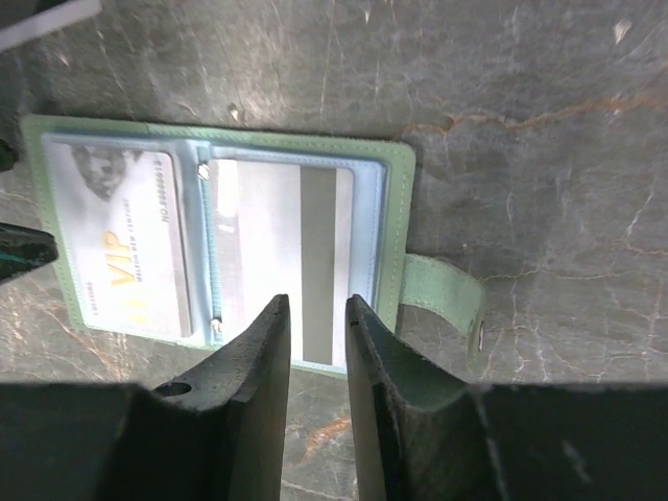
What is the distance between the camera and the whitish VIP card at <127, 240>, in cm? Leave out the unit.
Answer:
18.6
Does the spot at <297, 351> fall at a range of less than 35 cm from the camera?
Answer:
yes
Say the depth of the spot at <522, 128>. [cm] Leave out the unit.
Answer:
14.5
